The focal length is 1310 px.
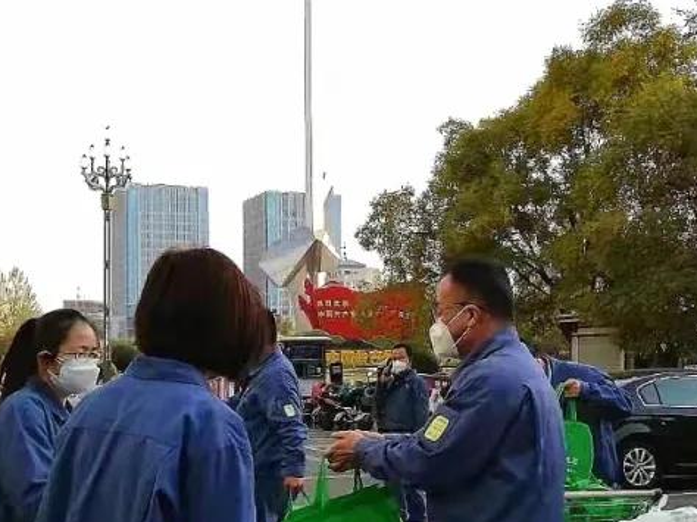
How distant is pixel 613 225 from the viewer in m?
23.3

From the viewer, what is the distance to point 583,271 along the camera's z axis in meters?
25.5

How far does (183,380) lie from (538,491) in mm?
1351

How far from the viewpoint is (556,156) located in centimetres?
2831

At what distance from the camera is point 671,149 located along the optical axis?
23.2 metres

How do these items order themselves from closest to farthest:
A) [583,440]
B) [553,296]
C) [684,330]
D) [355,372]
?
[583,440], [684,330], [553,296], [355,372]

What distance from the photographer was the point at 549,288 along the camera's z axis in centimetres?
2919

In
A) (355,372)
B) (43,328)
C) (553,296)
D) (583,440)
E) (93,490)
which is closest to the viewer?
(93,490)

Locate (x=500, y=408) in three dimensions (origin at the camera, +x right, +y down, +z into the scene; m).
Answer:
(0.42, 0.40, 3.54)

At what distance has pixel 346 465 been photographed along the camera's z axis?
3.85m

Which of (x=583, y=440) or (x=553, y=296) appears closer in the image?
(x=583, y=440)

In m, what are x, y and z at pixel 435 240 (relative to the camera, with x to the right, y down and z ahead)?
(2.06, -0.48, 30.72)

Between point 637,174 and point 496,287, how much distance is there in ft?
68.3

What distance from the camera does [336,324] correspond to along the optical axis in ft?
168

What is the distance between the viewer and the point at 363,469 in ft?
12.1

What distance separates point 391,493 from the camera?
13.6 ft

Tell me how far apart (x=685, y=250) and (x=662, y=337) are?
1.68 m

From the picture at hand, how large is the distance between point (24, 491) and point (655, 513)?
6.76ft

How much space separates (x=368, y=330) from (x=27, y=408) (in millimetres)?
34775

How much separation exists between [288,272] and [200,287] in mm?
58540

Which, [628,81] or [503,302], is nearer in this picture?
[503,302]

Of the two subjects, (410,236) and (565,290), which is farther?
(410,236)

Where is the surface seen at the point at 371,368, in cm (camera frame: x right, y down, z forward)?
(60, 281, 3415)
